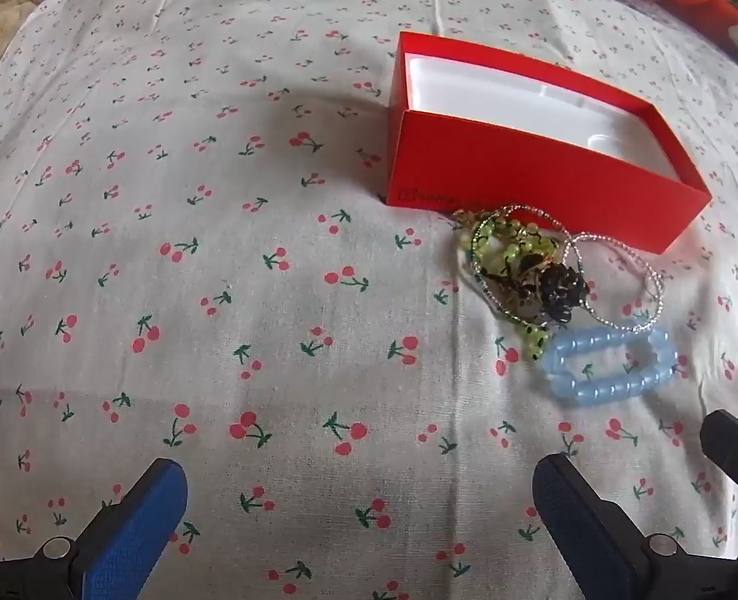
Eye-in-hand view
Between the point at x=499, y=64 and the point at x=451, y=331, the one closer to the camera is the point at x=451, y=331.
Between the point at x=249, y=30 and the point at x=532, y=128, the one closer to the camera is the point at x=532, y=128.
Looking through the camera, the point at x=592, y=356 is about 171 millimetres away.
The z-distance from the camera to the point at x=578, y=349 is 171 millimetres.
